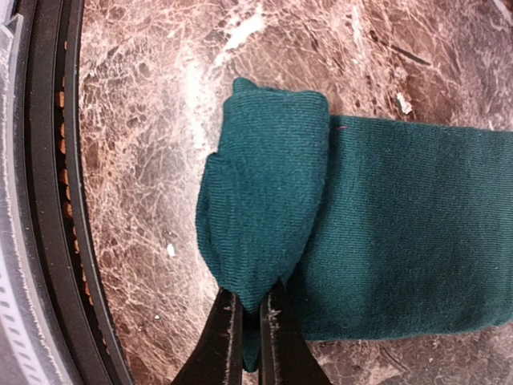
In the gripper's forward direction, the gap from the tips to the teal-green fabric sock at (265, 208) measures 0.8 cm.
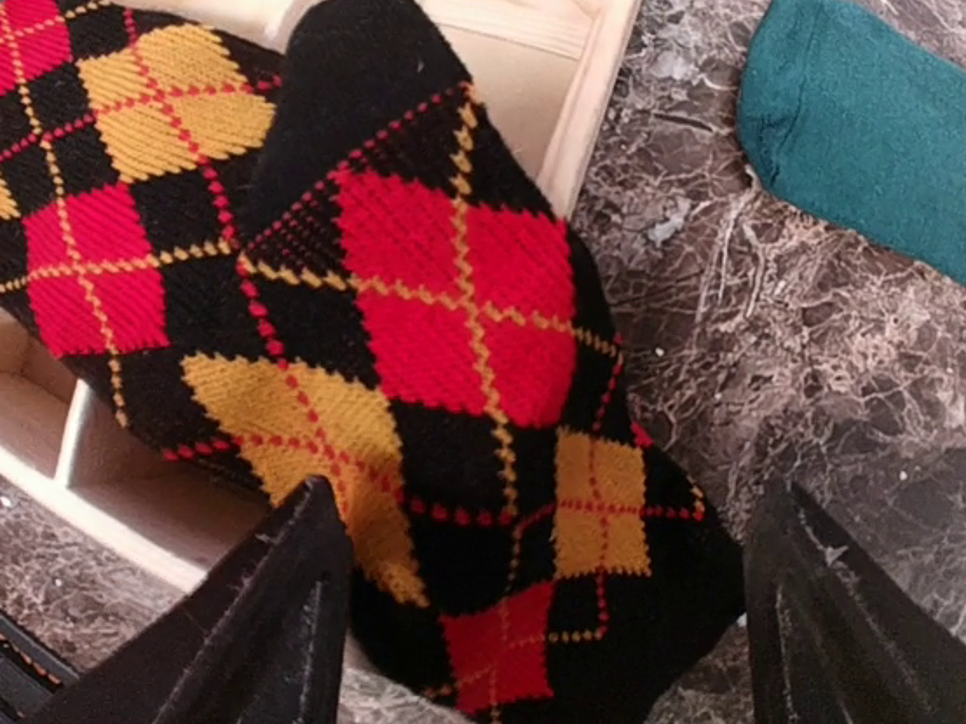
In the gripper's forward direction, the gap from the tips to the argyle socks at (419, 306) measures 2.0 cm.
